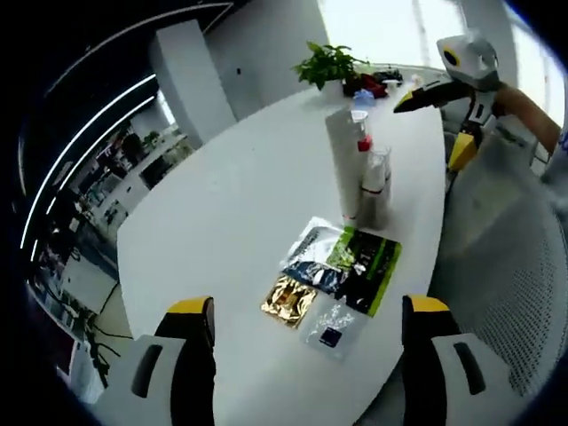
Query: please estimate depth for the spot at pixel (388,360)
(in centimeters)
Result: It's 15.6 cm away.
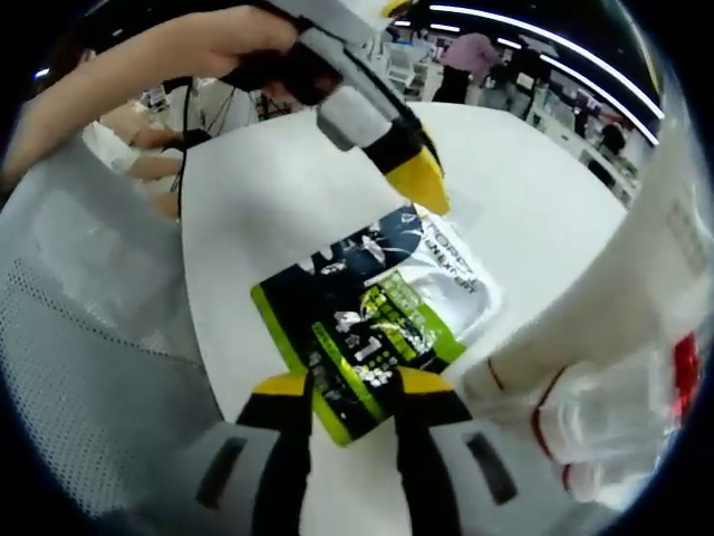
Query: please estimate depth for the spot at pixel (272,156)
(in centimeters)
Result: It's 25.8 cm away.
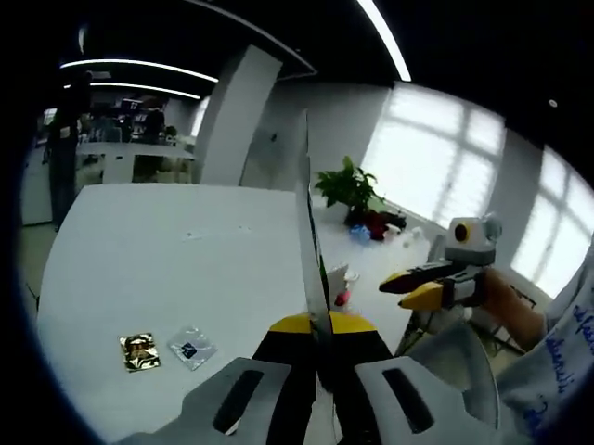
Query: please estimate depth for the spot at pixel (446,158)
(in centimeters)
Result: It's 193.3 cm away.
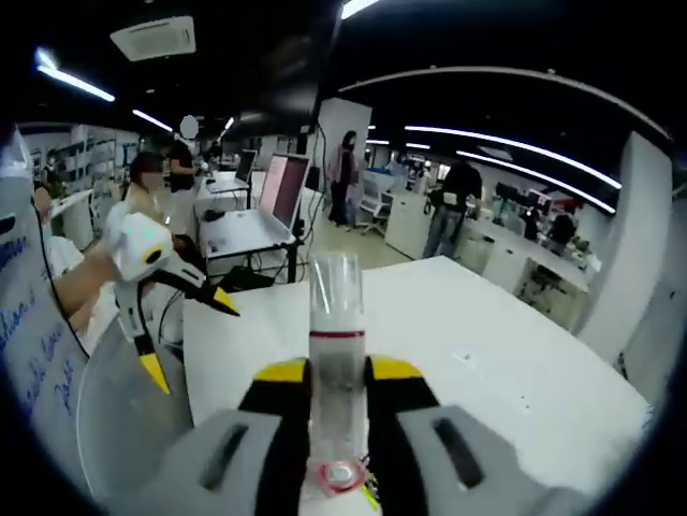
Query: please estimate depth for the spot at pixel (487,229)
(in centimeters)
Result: It's 225.4 cm away.
